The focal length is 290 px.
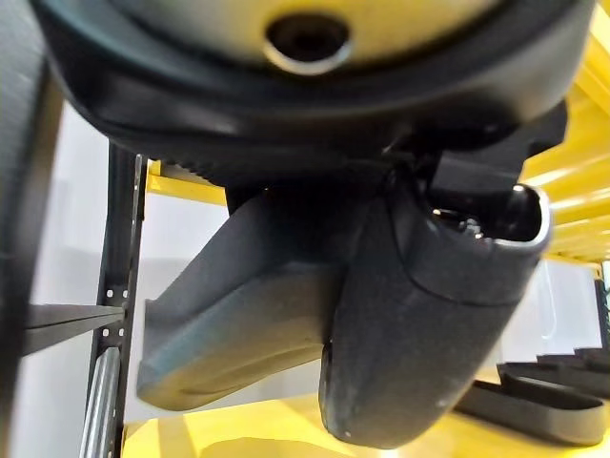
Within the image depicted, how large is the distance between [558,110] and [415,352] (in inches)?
2.63

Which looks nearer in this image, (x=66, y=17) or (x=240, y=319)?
(x=66, y=17)

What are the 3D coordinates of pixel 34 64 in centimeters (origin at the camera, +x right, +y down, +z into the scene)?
(-8.5, -5.2, 8.4)

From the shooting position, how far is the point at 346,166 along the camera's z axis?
79mm

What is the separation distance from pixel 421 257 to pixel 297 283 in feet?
0.138

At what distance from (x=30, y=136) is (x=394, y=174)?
10.9cm

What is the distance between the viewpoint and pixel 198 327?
0.383 ft

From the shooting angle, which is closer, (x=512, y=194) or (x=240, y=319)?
(x=512, y=194)

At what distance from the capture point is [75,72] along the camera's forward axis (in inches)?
2.15

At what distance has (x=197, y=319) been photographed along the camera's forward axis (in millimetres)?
118

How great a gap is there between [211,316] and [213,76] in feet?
0.280

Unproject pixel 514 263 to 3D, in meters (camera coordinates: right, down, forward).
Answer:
(0.043, 0.005, 0.064)

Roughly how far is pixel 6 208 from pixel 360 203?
106 millimetres

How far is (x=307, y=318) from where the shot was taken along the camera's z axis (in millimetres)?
103

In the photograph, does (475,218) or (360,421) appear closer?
(475,218)

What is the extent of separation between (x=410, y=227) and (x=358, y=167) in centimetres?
2.3

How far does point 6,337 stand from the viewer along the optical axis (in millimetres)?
100

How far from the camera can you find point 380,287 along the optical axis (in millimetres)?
78

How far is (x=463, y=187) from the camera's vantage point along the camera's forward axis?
0.068 meters

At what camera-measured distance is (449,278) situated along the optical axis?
0.219ft

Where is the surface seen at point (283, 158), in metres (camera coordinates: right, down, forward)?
(-0.009, -0.021, 0.074)
